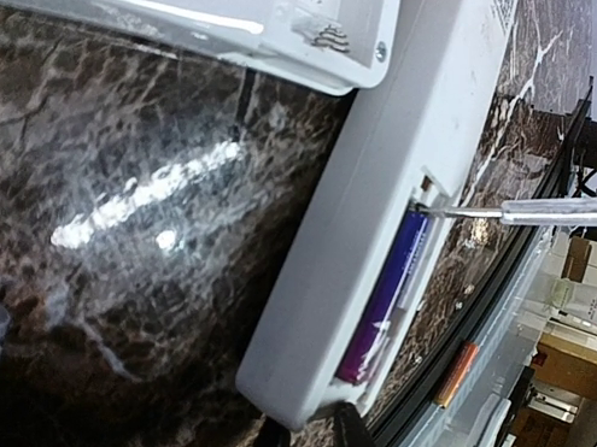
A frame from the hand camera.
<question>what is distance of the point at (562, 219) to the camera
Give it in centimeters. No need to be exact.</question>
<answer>9cm</answer>
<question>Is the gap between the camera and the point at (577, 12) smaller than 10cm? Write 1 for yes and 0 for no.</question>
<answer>0</answer>
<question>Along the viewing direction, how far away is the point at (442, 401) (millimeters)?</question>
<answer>214mm</answer>
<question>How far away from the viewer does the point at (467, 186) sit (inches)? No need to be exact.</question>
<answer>6in</answer>
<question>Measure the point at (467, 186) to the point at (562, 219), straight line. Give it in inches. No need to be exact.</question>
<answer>3in</answer>
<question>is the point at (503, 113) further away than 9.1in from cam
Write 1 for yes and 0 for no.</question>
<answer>0</answer>
